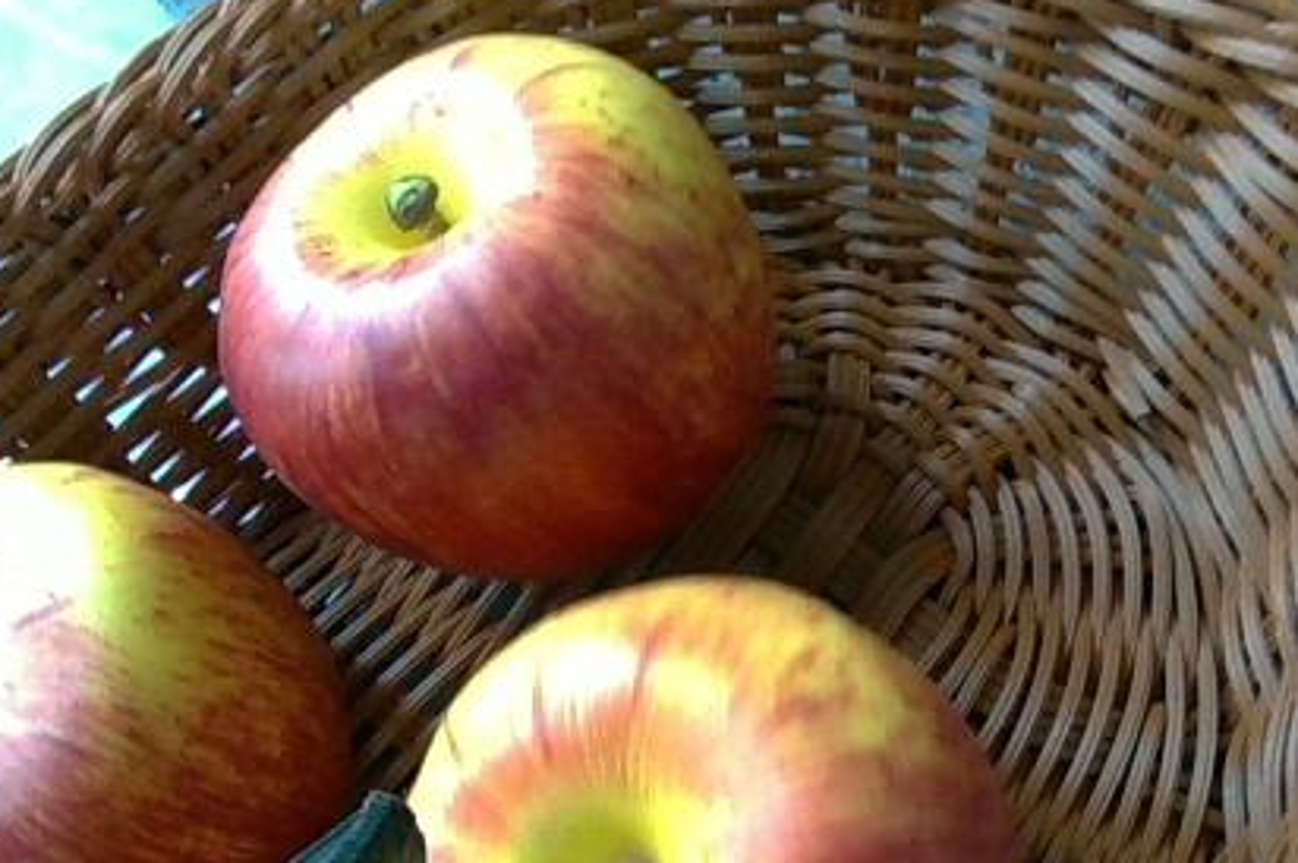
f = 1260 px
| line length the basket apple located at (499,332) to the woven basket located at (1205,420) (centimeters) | 11.8 |
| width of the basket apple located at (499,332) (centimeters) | 7.2 |
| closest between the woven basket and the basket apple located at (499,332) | basket apple |
